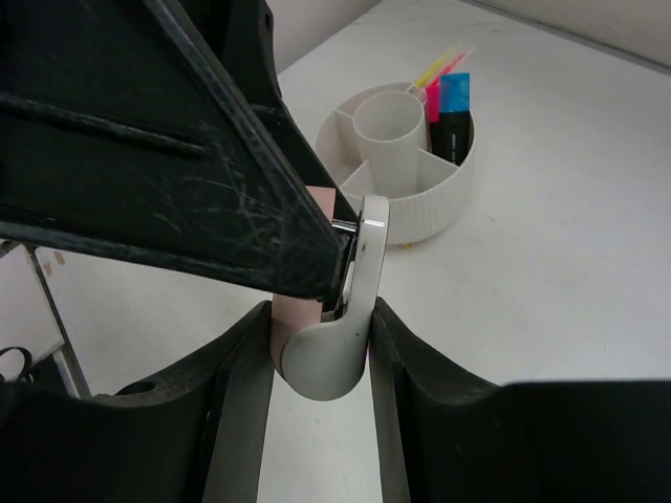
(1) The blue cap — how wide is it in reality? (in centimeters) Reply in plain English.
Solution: The true width of the blue cap is 2.4 cm.
